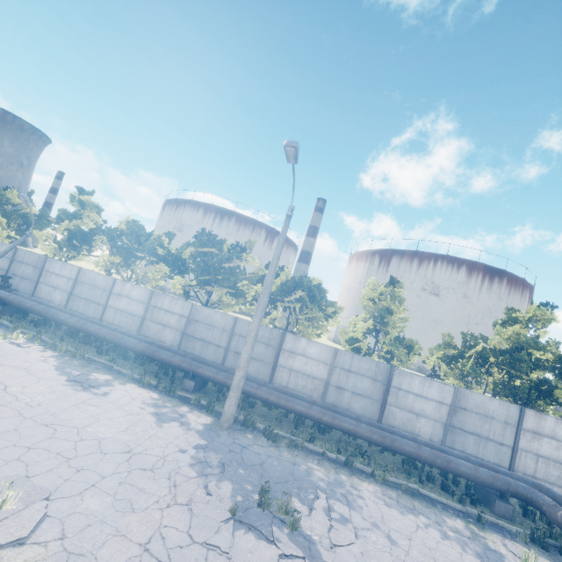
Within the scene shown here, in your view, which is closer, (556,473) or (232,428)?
(232,428)

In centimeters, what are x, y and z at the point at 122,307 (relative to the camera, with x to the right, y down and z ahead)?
(-999, 169, 1772)

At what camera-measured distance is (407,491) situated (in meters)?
9.88

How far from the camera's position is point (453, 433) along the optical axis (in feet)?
43.6

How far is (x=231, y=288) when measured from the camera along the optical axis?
58.7 feet

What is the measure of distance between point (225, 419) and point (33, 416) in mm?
5625

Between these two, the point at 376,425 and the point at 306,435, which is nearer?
the point at 306,435

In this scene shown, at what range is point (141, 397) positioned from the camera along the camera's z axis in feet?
36.0

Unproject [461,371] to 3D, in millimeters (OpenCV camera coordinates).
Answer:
(10586, 5280, 16484)

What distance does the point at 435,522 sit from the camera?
848 centimetres

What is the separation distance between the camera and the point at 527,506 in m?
10.5

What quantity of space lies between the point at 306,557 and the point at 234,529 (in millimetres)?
1592

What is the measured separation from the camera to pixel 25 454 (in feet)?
21.0

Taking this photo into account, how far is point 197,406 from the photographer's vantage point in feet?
38.4

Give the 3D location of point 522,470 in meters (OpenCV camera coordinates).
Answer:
(10.81, 8.45, 12.55)

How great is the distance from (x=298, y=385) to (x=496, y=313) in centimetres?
7584

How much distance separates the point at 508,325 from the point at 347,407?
1469cm

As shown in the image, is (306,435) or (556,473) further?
(556,473)

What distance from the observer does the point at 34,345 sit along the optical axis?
512 inches

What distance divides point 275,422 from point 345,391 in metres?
4.17

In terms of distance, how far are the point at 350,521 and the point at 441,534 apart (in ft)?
9.61
